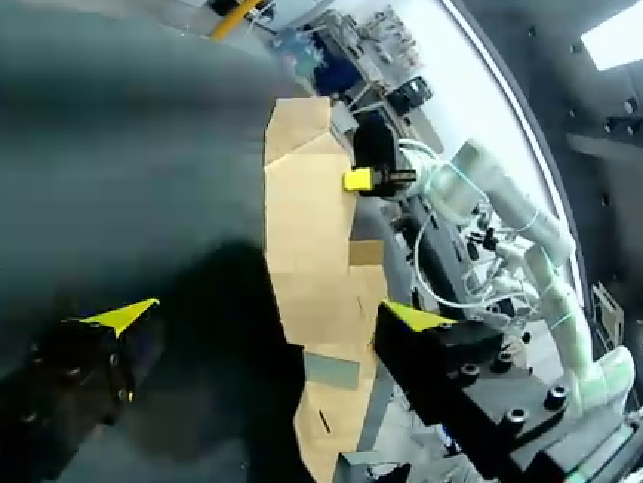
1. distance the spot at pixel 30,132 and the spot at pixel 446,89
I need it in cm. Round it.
491 cm
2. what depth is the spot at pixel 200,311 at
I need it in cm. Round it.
24 cm
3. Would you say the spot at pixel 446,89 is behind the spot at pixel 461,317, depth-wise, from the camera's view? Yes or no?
yes
